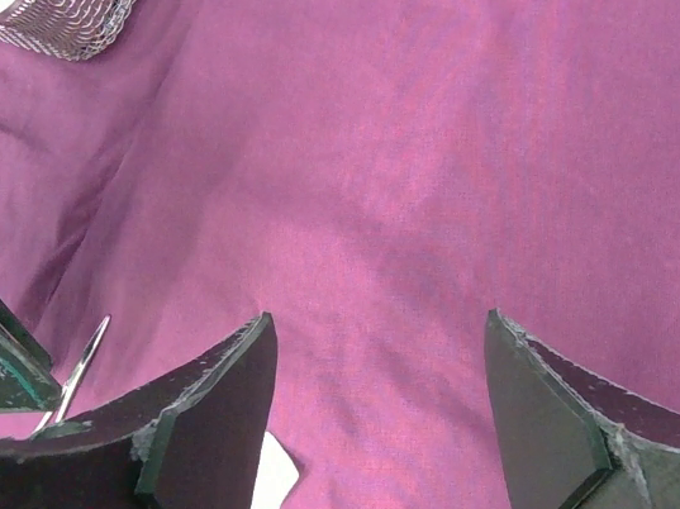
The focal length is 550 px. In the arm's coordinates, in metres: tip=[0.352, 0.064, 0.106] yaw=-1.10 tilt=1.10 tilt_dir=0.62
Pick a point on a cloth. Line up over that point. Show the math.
Cloth: pixel (374, 148)
Where the gripper would land: (442, 343)
Error right in the picture ≈ -0.031 m
Error up in the picture ≈ 0.093 m
Picture right, in the arm's axes = (cos(yaw), sin(yaw)) = (cos(-1.10), sin(-1.10)) = (0.454, -0.891)
Picture up, in the arm's axes = (-sin(yaw), cos(yaw)) = (0.891, 0.454)
Move = error right × picture right + error up × picture up = -0.031 × (0.454, -0.891) + 0.093 × (0.891, 0.454) = (0.069, 0.070) m
Goal = tip + move = (0.352, 0.064) + (0.069, 0.070) = (0.421, 0.134) m
Distance to move = √(0.069² + 0.070²) = 0.098 m
Lined up before the move (within 0.02 m)? 0.098 ≥ 0.02, so no
